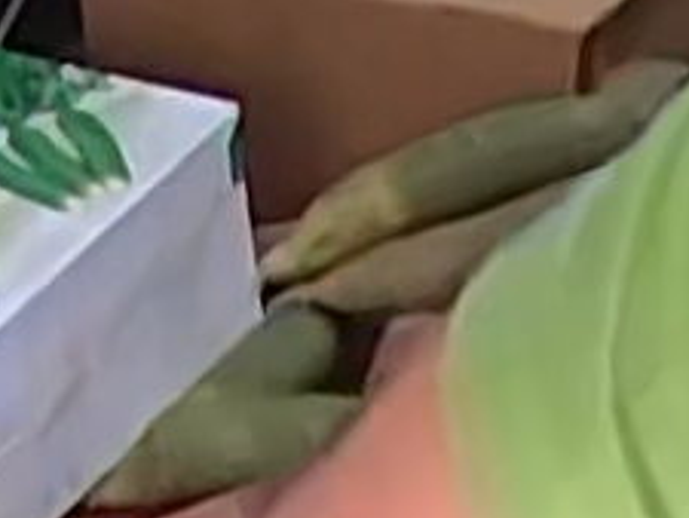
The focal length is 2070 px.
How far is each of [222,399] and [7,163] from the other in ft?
0.566

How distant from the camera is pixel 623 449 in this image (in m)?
0.213

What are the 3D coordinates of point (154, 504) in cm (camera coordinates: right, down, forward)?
(-10.1, 13.0, 109.7)

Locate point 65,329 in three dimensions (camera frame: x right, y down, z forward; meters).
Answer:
(-0.139, 0.035, 1.030)

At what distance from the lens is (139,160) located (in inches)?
43.58

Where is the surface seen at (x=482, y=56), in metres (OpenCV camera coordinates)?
(0.088, -0.130, 1.348)

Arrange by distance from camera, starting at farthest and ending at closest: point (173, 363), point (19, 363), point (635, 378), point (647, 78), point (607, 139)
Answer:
1. point (647, 78)
2. point (607, 139)
3. point (173, 363)
4. point (19, 363)
5. point (635, 378)

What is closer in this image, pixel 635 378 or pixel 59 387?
pixel 635 378

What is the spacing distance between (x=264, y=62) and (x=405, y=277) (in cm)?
19.5

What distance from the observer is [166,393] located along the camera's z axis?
44.63 inches

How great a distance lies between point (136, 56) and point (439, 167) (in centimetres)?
21.7

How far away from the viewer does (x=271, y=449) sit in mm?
1068

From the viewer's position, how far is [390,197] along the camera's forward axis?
120.9cm

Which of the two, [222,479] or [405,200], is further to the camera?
[405,200]

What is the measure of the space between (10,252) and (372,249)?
263 millimetres

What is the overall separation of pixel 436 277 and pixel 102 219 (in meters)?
0.224

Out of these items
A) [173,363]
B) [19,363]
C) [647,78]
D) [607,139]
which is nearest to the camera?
[19,363]

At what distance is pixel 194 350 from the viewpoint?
1148 millimetres

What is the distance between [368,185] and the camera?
120.9 centimetres

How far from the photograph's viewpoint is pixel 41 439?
41.06 inches

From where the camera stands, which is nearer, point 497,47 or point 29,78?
point 29,78

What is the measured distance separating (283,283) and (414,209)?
8.8 cm

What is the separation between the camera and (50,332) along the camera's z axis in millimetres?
1019
